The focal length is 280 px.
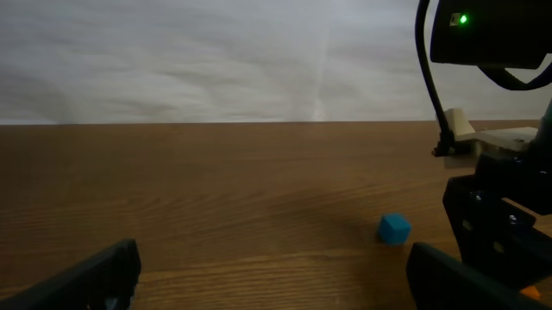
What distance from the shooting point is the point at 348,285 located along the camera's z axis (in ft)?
0.96

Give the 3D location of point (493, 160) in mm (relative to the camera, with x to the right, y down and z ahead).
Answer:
(150, 3, 187)

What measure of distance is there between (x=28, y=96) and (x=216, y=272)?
508 millimetres

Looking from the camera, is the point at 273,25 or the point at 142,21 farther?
the point at 273,25

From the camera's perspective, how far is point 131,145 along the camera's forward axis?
1.678 feet

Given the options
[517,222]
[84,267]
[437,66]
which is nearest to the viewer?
[84,267]

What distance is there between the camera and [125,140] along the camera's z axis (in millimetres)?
522

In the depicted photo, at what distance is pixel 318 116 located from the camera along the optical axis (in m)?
0.67

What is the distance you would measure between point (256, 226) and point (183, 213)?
9.9 cm

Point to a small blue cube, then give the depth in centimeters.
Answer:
(392,228), 34.1 centimeters

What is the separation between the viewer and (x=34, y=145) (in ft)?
1.57

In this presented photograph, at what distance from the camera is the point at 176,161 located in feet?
1.57

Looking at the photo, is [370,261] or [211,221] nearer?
[370,261]

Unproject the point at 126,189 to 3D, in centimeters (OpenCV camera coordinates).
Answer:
(-20.8, 4.9, 40.0)

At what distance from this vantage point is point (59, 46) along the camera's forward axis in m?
0.49

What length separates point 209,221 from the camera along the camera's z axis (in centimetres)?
35.9

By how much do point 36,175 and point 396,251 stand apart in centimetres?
51.5

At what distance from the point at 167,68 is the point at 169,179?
0.24 m
